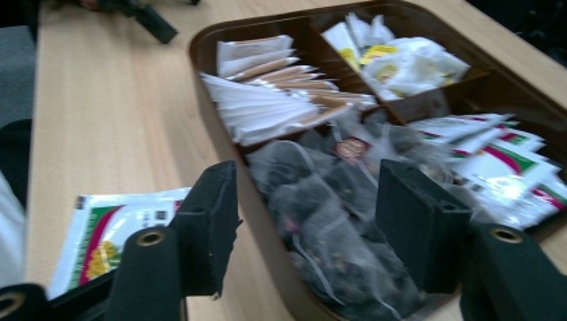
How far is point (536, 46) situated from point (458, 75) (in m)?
1.80

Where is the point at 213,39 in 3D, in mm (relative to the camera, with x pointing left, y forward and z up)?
(59, 247, 104)

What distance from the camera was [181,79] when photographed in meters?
0.29

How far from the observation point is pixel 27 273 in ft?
0.58

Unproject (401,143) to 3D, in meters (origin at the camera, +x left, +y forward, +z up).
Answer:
(-0.081, 0.197, 0.012)

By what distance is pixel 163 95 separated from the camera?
277 millimetres

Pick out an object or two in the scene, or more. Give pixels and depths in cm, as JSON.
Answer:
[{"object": "packet", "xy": [112, 232], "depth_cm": 19.5}]

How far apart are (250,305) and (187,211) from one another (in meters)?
0.14

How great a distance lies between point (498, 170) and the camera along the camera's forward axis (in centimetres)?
20.6

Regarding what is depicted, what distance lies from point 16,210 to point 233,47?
218mm

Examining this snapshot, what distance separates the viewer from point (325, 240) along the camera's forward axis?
156 millimetres

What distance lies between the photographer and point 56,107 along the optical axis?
256mm

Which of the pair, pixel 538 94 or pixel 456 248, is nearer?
pixel 456 248

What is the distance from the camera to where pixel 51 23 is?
325 mm

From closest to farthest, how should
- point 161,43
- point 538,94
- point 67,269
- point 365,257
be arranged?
point 365,257 → point 67,269 → point 538,94 → point 161,43

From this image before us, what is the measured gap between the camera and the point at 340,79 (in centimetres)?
26.2

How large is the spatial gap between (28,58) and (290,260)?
137.5cm

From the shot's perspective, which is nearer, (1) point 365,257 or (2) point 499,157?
(1) point 365,257
